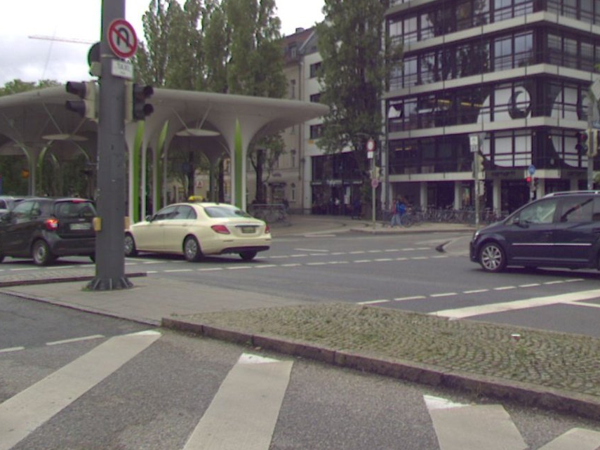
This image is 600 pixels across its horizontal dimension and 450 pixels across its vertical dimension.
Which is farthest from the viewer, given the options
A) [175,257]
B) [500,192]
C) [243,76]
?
[243,76]

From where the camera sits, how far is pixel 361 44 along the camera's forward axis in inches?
2083

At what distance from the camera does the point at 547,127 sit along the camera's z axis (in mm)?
45946

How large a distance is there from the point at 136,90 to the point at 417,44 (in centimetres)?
4820

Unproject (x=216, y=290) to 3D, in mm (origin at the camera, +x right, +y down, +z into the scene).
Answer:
(-1237, 957, 11105)

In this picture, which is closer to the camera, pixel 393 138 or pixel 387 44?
pixel 387 44

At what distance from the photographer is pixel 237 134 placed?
4127 cm

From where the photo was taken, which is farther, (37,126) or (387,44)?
(387,44)

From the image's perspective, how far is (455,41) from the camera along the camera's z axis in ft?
172

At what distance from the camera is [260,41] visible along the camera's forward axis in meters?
71.1

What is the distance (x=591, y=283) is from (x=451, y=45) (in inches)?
1774

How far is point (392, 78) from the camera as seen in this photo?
54225 millimetres

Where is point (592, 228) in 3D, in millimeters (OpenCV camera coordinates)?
(5425, 79, 12427)

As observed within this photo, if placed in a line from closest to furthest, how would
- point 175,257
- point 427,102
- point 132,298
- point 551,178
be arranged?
1. point 132,298
2. point 175,257
3. point 551,178
4. point 427,102

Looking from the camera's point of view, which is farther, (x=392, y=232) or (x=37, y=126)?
(x=37, y=126)

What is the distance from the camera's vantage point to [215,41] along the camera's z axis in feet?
256

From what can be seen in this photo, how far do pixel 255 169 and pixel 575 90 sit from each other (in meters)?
34.3

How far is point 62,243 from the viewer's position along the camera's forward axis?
54.6 feet

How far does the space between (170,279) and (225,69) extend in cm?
6682

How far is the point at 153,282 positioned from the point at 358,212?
43819 mm

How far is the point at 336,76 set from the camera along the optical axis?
177ft

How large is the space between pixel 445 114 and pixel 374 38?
408 inches

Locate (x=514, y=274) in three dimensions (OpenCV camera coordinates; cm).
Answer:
(431, 96, 1368)
